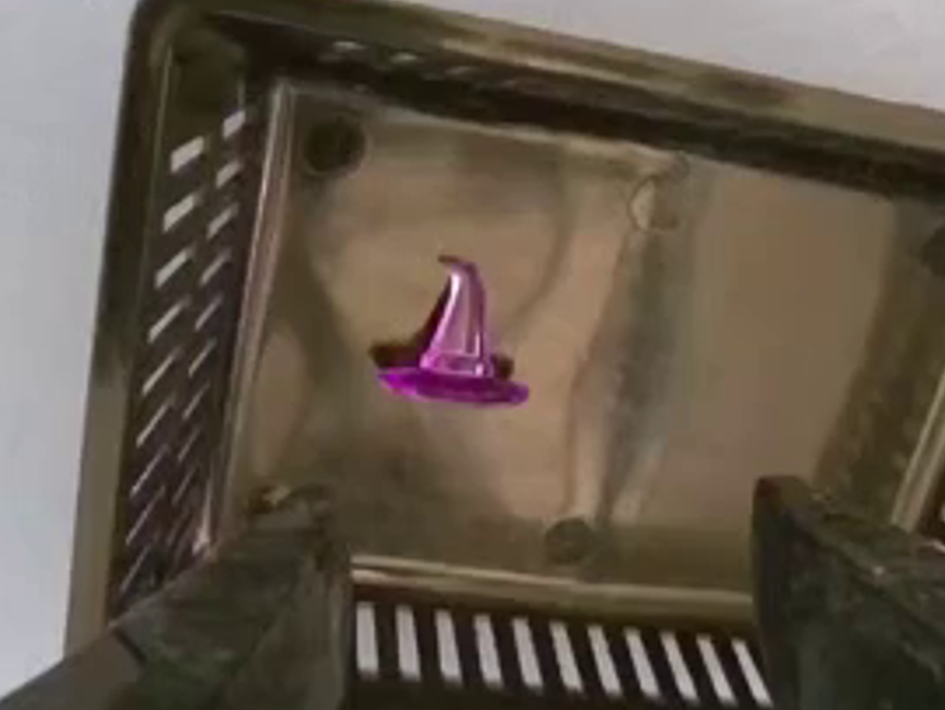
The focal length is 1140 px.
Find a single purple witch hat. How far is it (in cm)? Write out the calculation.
Location: (446, 334)
Opposite edges: (378, 375), (488, 329)
Apparent span = sqrt((488 - 378)^2 + (375 - 329)^2) = 119 px
Real span: about 1.9 cm
Distance = focal length * real span / apparent span = 1140 * 1.9 / 119 = 18.2 cm
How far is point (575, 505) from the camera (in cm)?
19.2
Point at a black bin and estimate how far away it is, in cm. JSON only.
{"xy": [729, 396], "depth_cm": 18.9}
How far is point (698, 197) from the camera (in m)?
0.177
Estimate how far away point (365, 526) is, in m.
0.189
